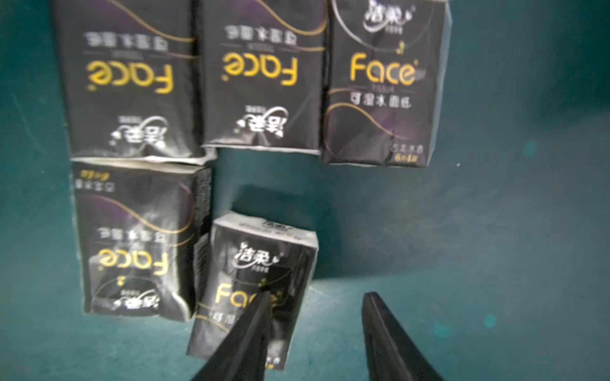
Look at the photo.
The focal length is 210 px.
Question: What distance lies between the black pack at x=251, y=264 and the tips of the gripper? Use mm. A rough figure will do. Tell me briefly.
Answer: Around 32 mm to the black pack at x=251, y=264.

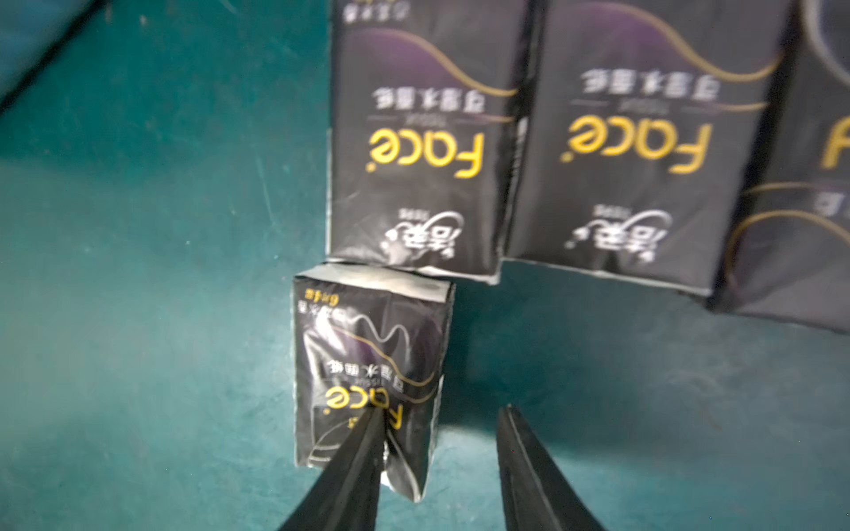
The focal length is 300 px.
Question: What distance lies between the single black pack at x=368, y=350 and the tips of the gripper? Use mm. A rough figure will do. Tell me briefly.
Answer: Around 35 mm to the single black pack at x=368, y=350.

